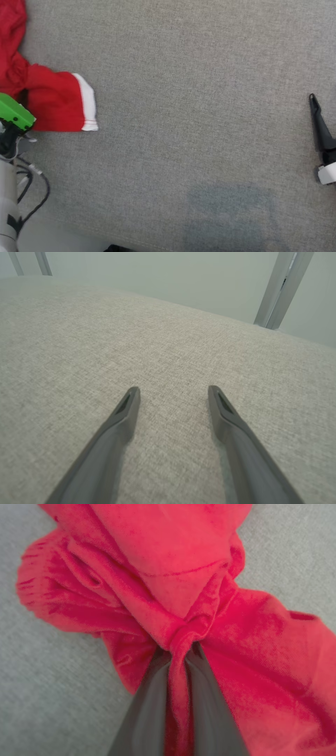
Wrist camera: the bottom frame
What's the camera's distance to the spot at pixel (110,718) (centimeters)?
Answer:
8.2
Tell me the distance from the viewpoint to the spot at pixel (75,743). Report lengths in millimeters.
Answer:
78
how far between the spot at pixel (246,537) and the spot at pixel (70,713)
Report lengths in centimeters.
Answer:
14.1
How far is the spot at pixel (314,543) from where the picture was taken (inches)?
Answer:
4.7
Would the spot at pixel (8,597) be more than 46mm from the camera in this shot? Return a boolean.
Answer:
True
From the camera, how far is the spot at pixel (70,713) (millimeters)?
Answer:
79
